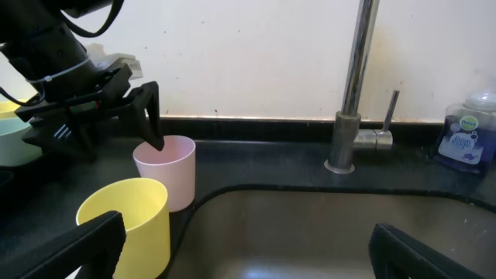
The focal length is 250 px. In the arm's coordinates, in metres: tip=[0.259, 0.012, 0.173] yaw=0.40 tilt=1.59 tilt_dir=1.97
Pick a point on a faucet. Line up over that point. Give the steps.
Faucet: pixel (352, 139)
Going straight down, the gripper lands: below the image
Offset right in the image ≈ 0.165 m
Offset up in the image ≈ 0.314 m
Image right, in the arm's axes = (cos(yaw), sin(yaw)) = (cos(0.40), sin(0.40)) = (0.921, 0.389)
Image up, in the arm's axes = (-sin(yaw), cos(yaw)) = (-0.389, 0.921)
Move = offset right · image right + offset up · image up = 0.165 · (0.921, 0.389) + 0.314 · (-0.389, 0.921) = (0.030, 0.353) m
Goal = tip + move = (0.259, 0.012) + (0.030, 0.353) = (0.289, 0.365) m
Distance to move = √(0.030² + 0.353²) = 0.354 m
Lined up before the move (within 0.02 m)? 0.354 ≥ 0.02, so no
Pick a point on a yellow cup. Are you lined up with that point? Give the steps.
Yellow cup: pixel (135, 196)
Going straight down, the gripper lands: below the image
Offset right in the image ≈ -0.131 m
Offset up in the image ≈ 0.148 m
Image right, in the arm's axes = (cos(yaw), sin(yaw)) = (cos(0.40), sin(0.40)) = (0.921, 0.389)
Image up, in the arm's axes = (-sin(yaw), cos(yaw)) = (-0.389, 0.921)
Move = offset right · image right + offset up · image up = -0.131 · (0.921, 0.389) + 0.148 · (-0.389, 0.921) = (-0.178, 0.085) m
Goal = tip + move = (0.259, 0.012) + (-0.178, 0.085) = (0.081, 0.097) m
Distance to move = √((-0.178)² + 0.085²) = 0.197 m
Lined up (within 0.02 m)? 0.197 ≥ 0.02, so no
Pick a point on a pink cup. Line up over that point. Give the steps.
Pink cup: pixel (166, 166)
Going straight down, the gripper lands: below the image
Offset right in the image ≈ -0.106 m
Offset up in the image ≈ 0.187 m
Image right, in the arm's axes = (cos(yaw), sin(yaw)) = (cos(0.40), sin(0.40)) = (0.921, 0.389)
Image up, in the arm's axes = (-sin(yaw), cos(yaw)) = (-0.389, 0.921)
Move = offset right · image right + offset up · image up = -0.106 · (0.921, 0.389) + 0.187 · (-0.389, 0.921) = (-0.170, 0.131) m
Goal = tip + move = (0.259, 0.012) + (-0.170, 0.131) = (0.089, 0.143) m
Distance to move = √((-0.170)² + 0.131²) = 0.215 m
Lined up before the move (within 0.02 m)? 0.215 ≥ 0.02, so no
